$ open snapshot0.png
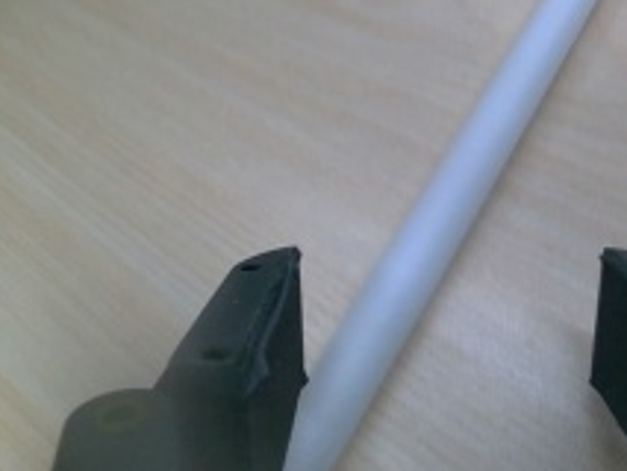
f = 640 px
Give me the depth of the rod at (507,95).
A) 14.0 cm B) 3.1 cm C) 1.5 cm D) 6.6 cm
A
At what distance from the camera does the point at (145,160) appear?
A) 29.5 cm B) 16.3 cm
B
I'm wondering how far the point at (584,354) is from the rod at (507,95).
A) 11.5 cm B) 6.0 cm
B
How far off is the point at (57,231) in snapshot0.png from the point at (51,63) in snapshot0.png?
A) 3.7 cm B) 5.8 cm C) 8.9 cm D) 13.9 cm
B
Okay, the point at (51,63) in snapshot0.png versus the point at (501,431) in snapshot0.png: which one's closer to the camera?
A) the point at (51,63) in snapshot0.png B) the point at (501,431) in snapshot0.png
B
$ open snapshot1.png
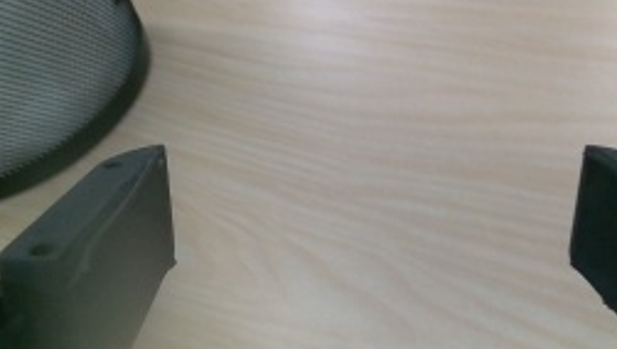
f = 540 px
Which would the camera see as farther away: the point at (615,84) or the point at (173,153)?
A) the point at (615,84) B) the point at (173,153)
B
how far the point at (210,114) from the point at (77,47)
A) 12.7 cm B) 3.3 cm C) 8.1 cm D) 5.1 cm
C
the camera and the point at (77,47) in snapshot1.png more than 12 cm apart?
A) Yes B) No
A
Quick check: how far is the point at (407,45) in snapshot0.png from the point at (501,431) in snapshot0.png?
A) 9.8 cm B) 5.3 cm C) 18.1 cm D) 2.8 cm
A
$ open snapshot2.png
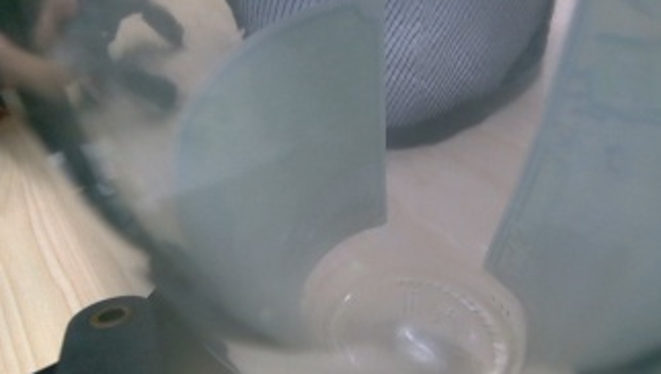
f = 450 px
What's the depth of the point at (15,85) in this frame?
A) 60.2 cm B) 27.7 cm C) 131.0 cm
B
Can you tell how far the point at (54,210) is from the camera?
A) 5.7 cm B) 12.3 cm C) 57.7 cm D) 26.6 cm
D
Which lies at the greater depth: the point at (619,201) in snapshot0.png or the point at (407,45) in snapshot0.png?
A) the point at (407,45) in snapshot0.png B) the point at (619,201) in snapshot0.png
A
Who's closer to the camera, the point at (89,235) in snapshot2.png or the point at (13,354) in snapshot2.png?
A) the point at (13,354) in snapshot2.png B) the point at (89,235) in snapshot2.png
A
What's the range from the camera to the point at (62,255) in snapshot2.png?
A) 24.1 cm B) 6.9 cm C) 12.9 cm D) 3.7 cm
A
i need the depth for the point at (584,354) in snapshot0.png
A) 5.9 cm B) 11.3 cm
B
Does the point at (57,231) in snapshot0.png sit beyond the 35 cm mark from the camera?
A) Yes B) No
B
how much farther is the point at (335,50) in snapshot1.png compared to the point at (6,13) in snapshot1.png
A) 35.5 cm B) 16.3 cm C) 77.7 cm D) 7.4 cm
D
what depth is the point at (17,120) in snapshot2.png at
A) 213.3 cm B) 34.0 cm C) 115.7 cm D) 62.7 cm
B
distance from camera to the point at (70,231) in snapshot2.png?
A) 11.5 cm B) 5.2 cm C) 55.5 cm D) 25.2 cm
D
